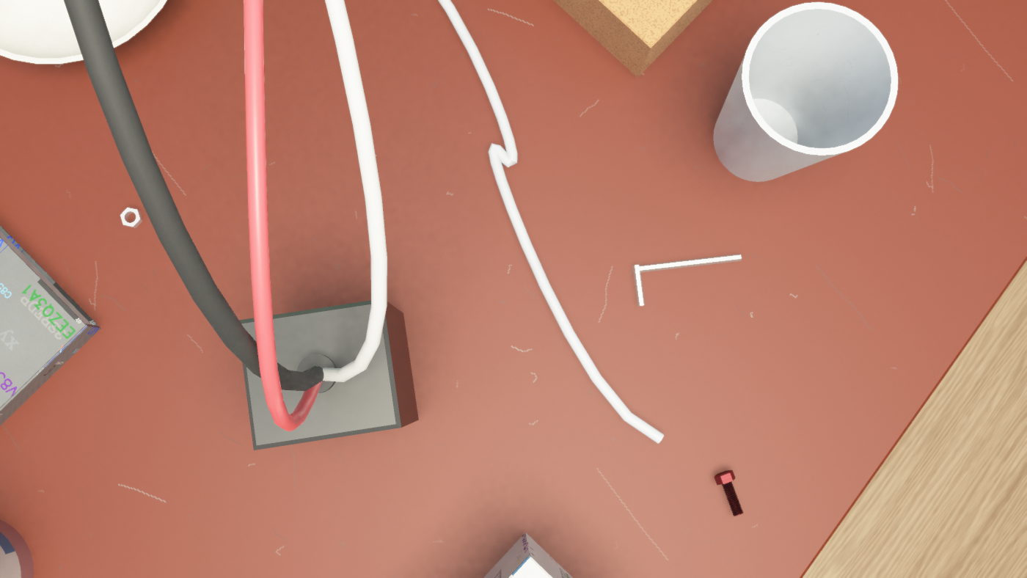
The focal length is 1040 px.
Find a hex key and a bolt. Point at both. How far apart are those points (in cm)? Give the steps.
Hex key: at (675, 265), depth ~ 56.9 cm
Bolt: at (729, 491), depth ~ 55.5 cm
Gap in the image plane ~ 12.4 cm
Depth gap = 56.9 - 55.5 = 1.4 cm
Total distance = sqrt(gap in the image plane**2 + depth gap**2) = sqrt(12.4**2 + 1.4**2) = 12.5 cm
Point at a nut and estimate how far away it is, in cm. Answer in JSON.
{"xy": [126, 215], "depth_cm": 56.9}
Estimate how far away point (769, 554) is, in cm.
55.9
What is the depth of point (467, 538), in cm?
55.8
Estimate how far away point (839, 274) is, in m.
0.574
